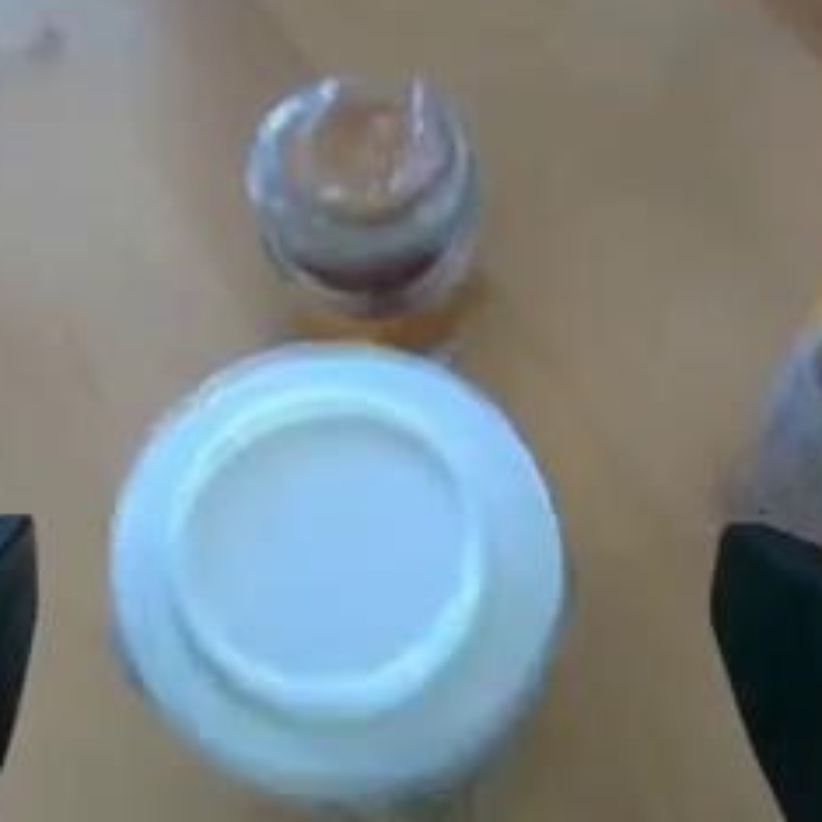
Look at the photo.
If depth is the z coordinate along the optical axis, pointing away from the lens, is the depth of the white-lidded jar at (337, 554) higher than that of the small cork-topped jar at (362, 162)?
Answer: No
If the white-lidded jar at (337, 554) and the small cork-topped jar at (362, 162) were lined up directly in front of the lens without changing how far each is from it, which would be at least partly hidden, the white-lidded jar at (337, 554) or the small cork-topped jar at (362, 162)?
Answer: The small cork-topped jar
